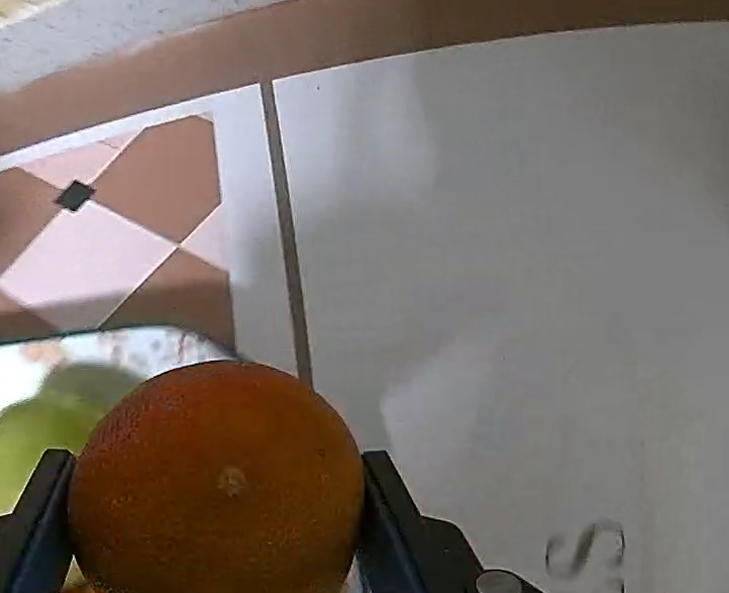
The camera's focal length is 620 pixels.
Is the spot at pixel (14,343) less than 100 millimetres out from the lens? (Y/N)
N

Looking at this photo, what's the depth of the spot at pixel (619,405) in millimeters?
193

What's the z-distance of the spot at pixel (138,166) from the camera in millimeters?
224

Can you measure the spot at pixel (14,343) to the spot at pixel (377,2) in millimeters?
186

